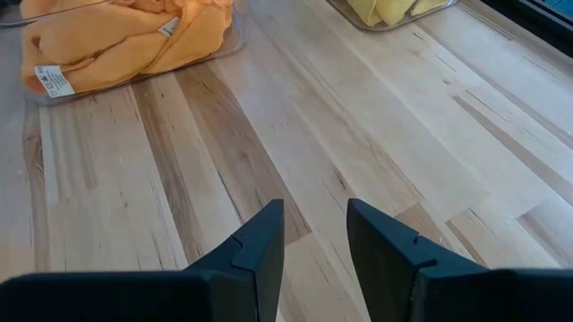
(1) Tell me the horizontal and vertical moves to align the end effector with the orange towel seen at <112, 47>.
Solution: Left 0.179m / up 0.061m.
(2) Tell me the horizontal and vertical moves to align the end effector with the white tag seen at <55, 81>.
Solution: Left 0.235m / up 0.031m.
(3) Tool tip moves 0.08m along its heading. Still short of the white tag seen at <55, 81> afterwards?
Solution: Yes.
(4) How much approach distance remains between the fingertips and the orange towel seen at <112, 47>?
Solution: 0.191m.
